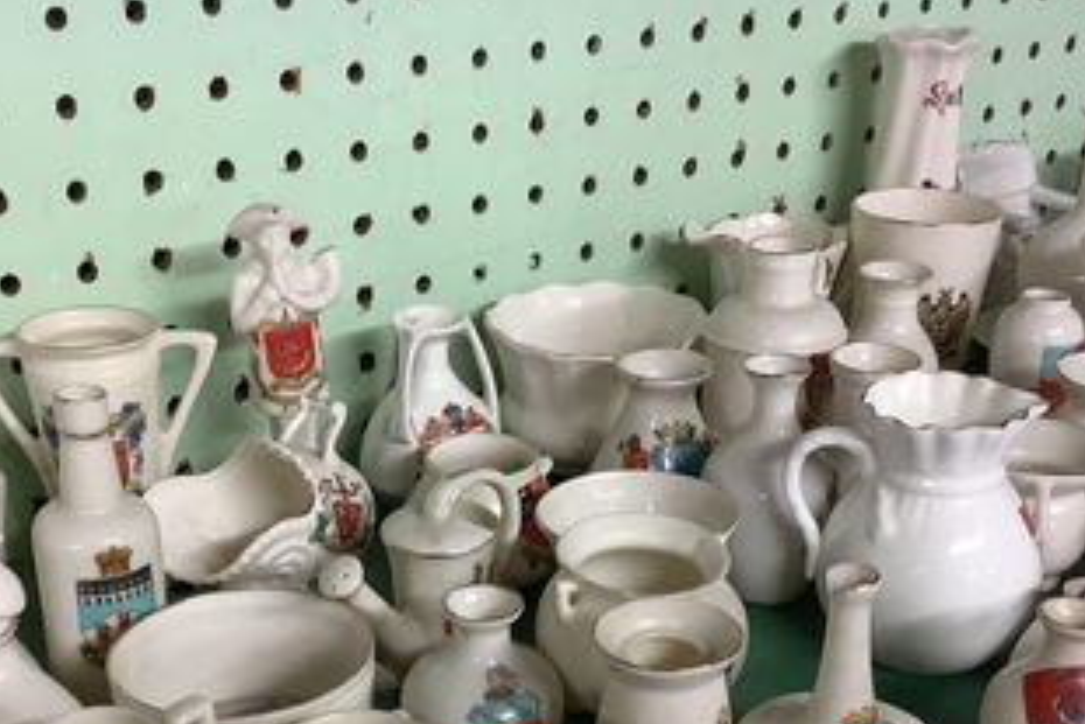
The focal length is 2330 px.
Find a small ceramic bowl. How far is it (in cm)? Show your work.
Pixel: (246, 666)
Edges: (106, 673), (372, 659)
Size in the image = √((372 - 106)² + (673 - 659)²) = 266 px
Real size ≈ 6.5 cm
Depth = focal length · real size / size in the image = 2330 · 6.5 / 266 = 56.9 cm
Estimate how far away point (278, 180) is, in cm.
64.6
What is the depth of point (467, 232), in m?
0.693
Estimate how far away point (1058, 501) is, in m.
0.624
